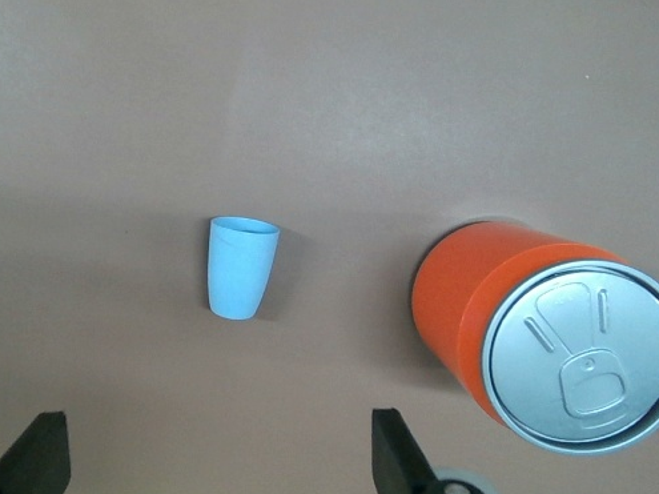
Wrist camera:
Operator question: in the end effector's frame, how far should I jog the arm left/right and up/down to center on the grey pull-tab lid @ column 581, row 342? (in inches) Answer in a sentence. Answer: To center the grey pull-tab lid @ column 581, row 342 on the tool axis, the gripper moves 10.9 in right and 2.3 in down.
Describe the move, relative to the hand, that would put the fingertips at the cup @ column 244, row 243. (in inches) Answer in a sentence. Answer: Travel 0.1 in right, 0.0 in up and 15.7 in forward.
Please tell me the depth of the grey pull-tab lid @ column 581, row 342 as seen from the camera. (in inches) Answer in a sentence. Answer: The depth is 16.3 in.
